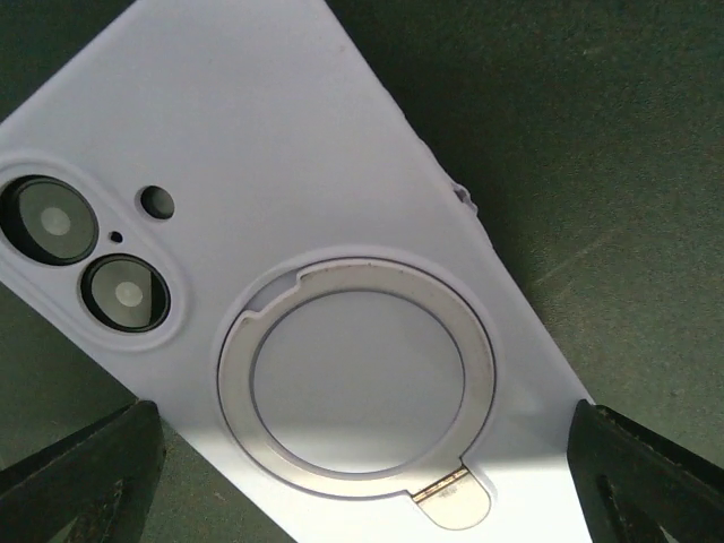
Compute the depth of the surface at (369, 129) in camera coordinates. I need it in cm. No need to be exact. I'd estimate 7 cm.
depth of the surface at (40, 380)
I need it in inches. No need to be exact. It's 4 in away.
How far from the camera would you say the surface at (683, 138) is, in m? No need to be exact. I'd say 0.09 m.
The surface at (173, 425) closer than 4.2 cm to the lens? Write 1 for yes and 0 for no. 0
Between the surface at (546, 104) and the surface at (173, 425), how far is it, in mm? That's roughly 100 mm.
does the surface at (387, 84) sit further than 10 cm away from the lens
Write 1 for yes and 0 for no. 0
